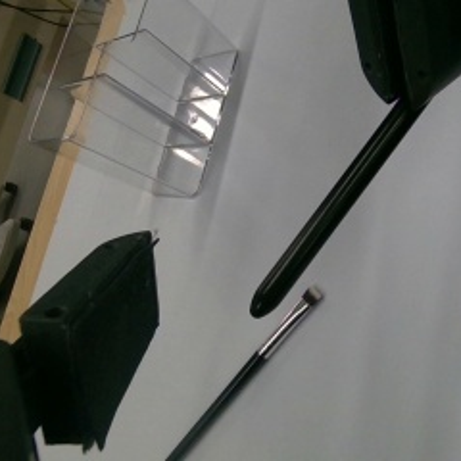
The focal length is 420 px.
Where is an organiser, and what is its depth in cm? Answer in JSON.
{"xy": [139, 106], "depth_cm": 26.2}
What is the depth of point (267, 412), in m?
0.23
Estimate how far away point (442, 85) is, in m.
0.11
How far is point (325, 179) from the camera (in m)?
0.25
